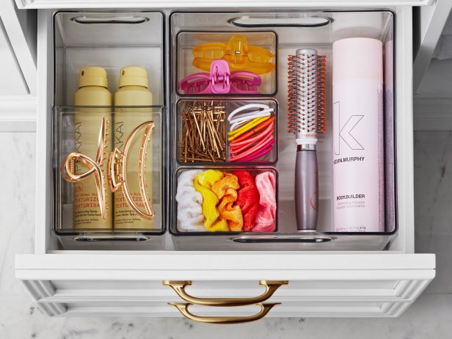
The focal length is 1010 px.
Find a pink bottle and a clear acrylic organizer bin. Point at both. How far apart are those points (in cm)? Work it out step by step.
Pink bottle: pixel (357, 136), depth ~ 124.4 cm
Clear acrylic organizer bin: pixel (284, 162), depth ~ 131.3 cm
Offset across the image ~ 9.2 cm
Depth offset = 131.3 - 124.4 = 6.9 cm
Total distance = sqrt(offset across the image**2 + depth offset**2) = sqrt(9.2**2 + 6.9**2) = 11.5 cm
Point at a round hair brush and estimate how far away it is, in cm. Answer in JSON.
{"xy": [307, 129], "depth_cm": 127.3}
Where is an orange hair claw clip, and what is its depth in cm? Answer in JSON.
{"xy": [234, 56], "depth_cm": 128.2}
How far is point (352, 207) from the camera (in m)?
1.238
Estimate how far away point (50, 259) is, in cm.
118.7
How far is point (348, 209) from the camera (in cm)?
124.0
